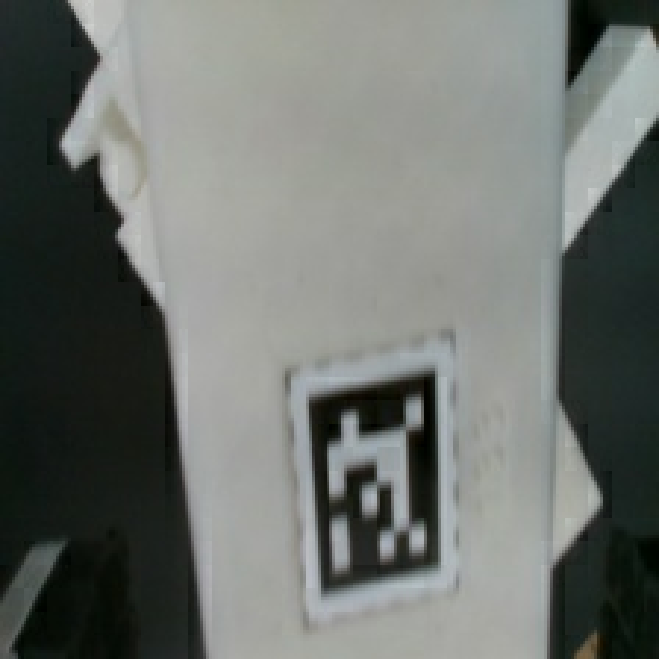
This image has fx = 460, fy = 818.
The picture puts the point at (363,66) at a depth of 63 millimeters.
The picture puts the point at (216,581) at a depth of 77 millimeters.
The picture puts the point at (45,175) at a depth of 224 millimeters.
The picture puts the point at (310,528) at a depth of 75 millimeters.
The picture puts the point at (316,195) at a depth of 66 millimeters.
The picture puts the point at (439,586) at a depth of 78 millimeters.
